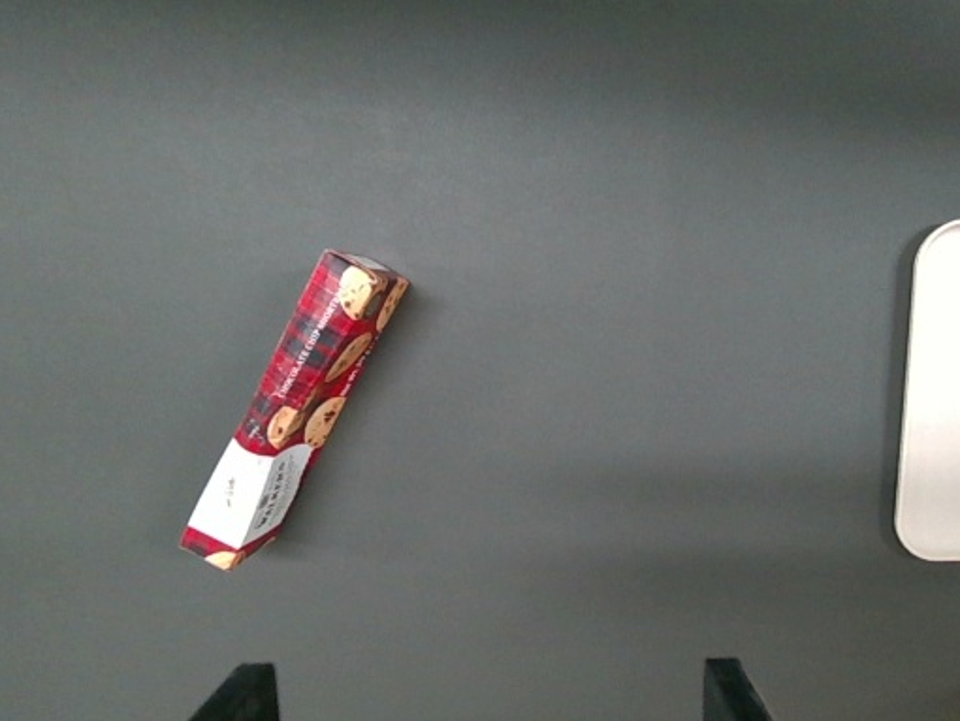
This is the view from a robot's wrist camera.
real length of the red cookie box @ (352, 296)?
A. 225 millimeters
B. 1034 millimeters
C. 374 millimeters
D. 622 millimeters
A.
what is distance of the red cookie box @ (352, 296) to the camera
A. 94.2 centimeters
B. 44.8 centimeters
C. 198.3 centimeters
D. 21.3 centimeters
B.
